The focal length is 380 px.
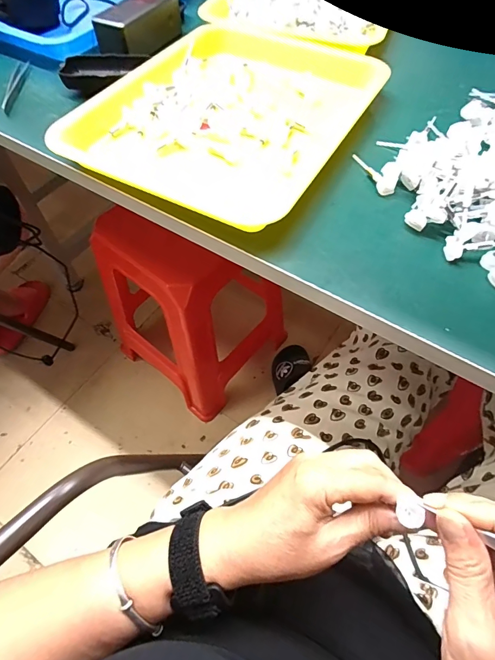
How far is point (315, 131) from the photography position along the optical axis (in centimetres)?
41.7

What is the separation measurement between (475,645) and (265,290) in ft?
2.426

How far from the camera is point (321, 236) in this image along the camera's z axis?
1.127ft

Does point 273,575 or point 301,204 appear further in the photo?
point 301,204

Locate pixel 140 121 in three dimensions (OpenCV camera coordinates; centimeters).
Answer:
(-11.9, -23.2, 42.6)

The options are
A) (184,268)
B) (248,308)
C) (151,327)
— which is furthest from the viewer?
(151,327)

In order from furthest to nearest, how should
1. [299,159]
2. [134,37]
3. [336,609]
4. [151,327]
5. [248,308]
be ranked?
[151,327] → [248,308] → [134,37] → [299,159] → [336,609]

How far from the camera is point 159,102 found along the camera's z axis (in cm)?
42.6

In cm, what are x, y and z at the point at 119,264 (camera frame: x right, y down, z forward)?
(-24.8, -12.7, 73.7)

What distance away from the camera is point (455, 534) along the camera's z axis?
0.206 m

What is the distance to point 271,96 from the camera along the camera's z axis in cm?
45.0

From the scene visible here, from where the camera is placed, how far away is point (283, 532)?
23.8 cm

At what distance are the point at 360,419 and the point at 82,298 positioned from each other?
108.9 cm

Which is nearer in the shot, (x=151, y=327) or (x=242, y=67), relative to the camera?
(x=242, y=67)

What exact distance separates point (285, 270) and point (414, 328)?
0.113 m

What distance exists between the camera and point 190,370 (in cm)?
85.0

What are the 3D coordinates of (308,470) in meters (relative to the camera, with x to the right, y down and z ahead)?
(0.039, 0.092, 0.248)

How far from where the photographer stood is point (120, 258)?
0.731m

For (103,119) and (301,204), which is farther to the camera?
(103,119)

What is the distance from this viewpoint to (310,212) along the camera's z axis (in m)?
0.359

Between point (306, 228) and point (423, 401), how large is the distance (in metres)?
0.314

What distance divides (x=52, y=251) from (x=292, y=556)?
3.937ft

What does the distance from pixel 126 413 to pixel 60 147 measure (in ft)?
2.548
